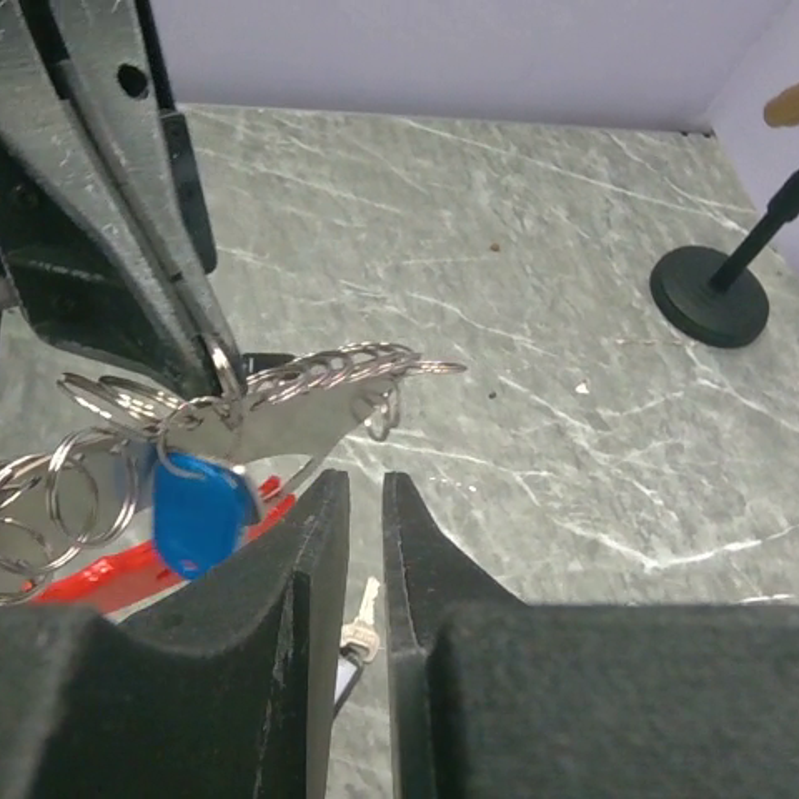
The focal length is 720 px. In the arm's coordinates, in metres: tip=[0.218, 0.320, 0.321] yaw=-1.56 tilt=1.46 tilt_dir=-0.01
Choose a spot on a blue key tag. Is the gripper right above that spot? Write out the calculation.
Blue key tag: at (203, 498)
Where the gripper would land: (275, 729)
Gap right in the picture ≈ -0.032 m
Gap up in the picture ≈ -0.002 m
Picture right, in the arm's axes = (cos(yaw), sin(yaw)) = (cos(-1.56), sin(-1.56)) = (0.011, -1.000)
Picture up, in the arm's axes = (-sin(yaw), cos(yaw)) = (1.000, 0.011)
Move = gap right × picture right + gap up × picture up = -0.032 × (0.011, -1.000) + (-0.002) × (1.000, 0.011) = (-0.002, 0.032) m
Goal = tip + move = (0.218, 0.320) + (-0.002, 0.032) = (0.216, 0.352) m
Length of the move = √((-0.002)² + 0.032²) = 0.032 m
Lined up (within 0.02 m)? 0.032 ≥ 0.02, so no
